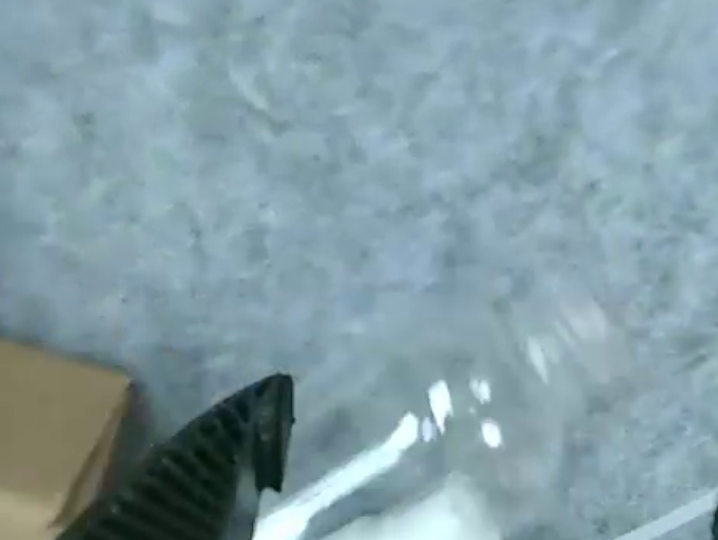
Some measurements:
Depth-wise, the point at (39, 326) or the point at (669, 45): which comes first? Use a full sentence.
Answer: Comparing how far the point at (39, 326) and the point at (669, 45) are from the camera, the nearer is the point at (669, 45).
Depth-wise, the point at (163, 288) or the point at (53, 501): which comes first? Use a full sentence.
Answer: Comparing how far the point at (163, 288) and the point at (53, 501) are from the camera, the nearer is the point at (53, 501).
Any idea how far the point at (644, 154) is from the point at (669, 45)? Use a full sentence.
Answer: The segment joining the point at (644, 154) and the point at (669, 45) has a length of 1.9 cm.
I'd like the distance from the camera to the point at (644, 154). Use a full sentence.
Answer: Seen from the camera, the point at (644, 154) lies at a depth of 13.0 cm.
At what distance from the camera does the point at (278, 290) appear? Use a full sentence.
Answer: The distance from the camera to the point at (278, 290) is 14.1 cm.
